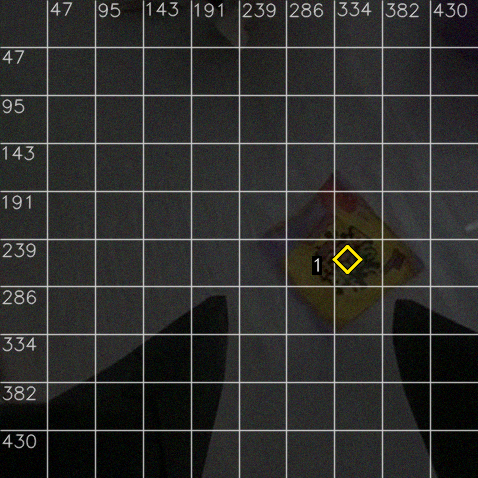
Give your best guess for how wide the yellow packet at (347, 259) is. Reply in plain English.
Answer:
73 mm, roughly.
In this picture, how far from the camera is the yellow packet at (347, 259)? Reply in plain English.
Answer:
Approximately 268 mm.
